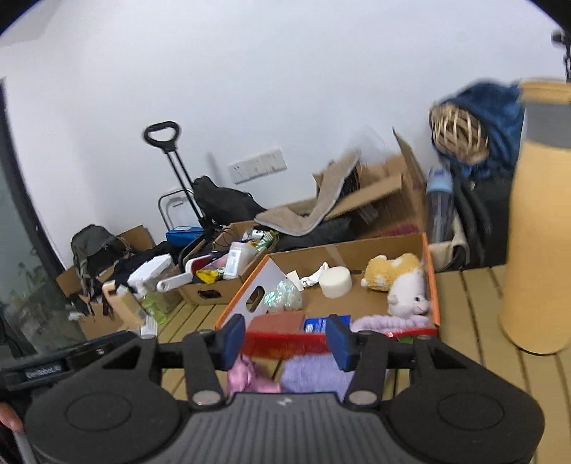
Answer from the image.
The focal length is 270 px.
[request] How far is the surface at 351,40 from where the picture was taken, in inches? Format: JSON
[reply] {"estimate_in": 26.1}
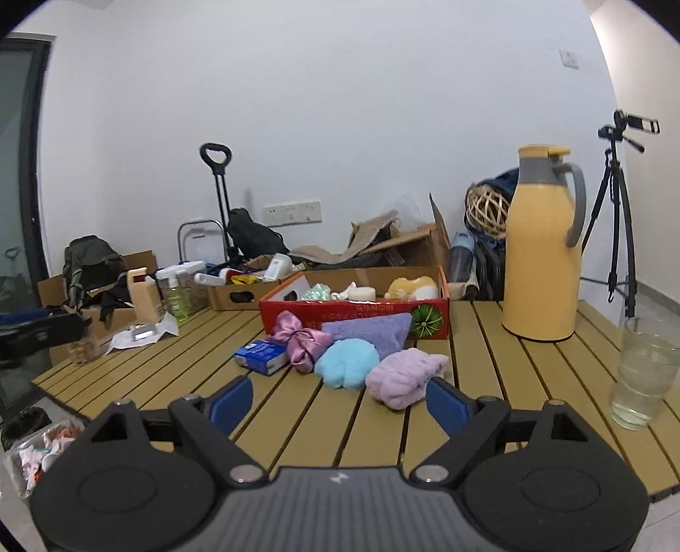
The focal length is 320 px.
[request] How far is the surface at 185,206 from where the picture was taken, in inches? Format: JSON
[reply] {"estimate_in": 53.5}
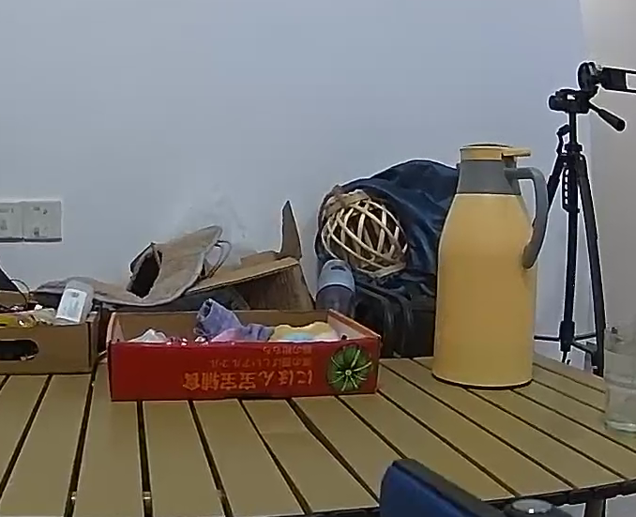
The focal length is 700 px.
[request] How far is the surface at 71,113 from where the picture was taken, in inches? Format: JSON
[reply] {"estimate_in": 57.0}
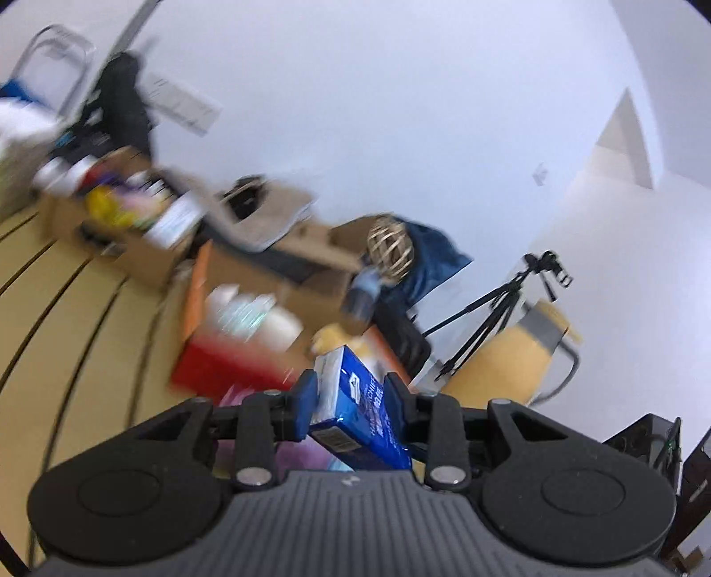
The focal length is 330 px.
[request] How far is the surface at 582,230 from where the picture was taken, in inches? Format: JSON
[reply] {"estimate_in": 83.7}
